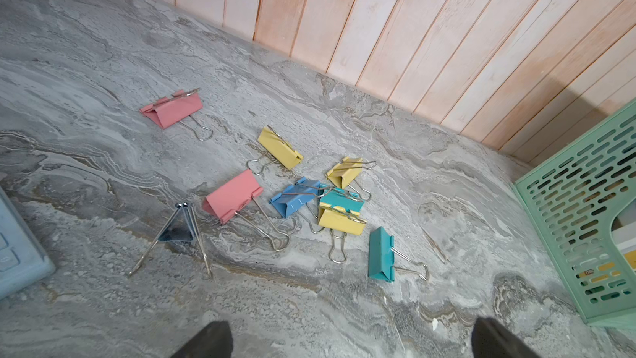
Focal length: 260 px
Q: Camera view: the pink clip seen at (x=241, y=189) left or right of the gripper?
A: left
Q: does the tool need to go right to center on the teal binder clip seen at (x=382, y=249)
A: yes
Q: Tell me how much farther the gripper must advance to line up with the teal binder clip seen at (x=382, y=249). Measure in centimetres. Digits only.
A: 15.0
Q: How far forward until the jaws are level with the pink clip seen at (x=241, y=189)? Measure in centimetres. Digits only.
A: 15.0
